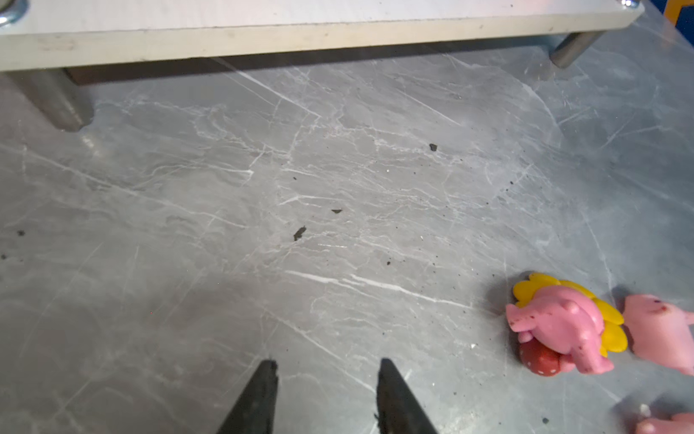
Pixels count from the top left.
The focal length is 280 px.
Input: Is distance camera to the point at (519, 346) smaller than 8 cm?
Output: No.
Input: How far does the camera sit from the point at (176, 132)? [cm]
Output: 18.0 cm.
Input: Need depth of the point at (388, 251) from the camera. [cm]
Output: 19.4 cm.
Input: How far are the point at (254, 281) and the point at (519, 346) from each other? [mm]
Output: 175 mm.
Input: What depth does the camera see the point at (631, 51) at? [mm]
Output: 400 mm.
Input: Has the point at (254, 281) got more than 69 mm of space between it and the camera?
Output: Yes.
